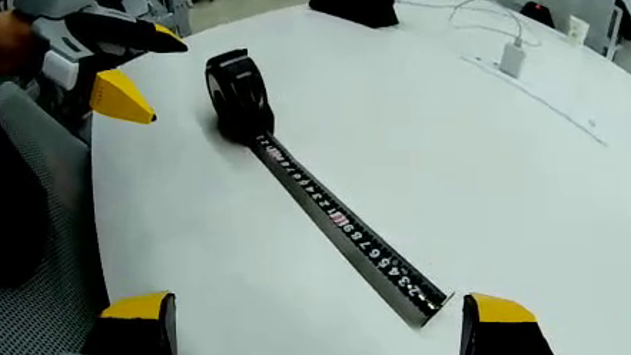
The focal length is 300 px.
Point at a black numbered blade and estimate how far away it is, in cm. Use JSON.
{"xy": [397, 281], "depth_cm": 18.8}
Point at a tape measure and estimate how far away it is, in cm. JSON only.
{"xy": [232, 73], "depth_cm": 27.9}
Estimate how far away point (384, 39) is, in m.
0.520
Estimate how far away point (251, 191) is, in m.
0.267
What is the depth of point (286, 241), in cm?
22.9
